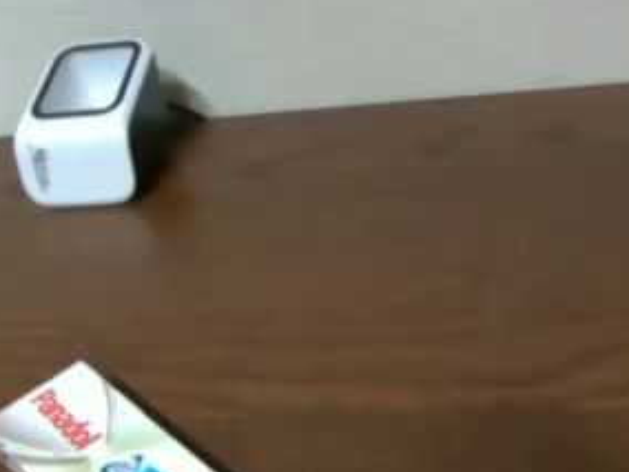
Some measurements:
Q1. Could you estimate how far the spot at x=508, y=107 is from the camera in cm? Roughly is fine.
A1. About 55 centimeters.

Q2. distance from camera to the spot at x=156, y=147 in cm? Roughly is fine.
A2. About 56 centimeters.

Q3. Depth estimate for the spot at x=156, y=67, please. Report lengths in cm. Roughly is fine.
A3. About 56 centimeters.

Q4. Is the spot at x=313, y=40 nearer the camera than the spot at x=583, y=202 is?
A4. No.

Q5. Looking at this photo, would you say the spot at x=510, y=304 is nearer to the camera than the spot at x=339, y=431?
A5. No.

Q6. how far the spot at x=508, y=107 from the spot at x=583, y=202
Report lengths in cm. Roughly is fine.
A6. About 15 centimeters.

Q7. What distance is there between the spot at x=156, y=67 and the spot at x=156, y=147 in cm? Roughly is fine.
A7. About 6 centimeters.

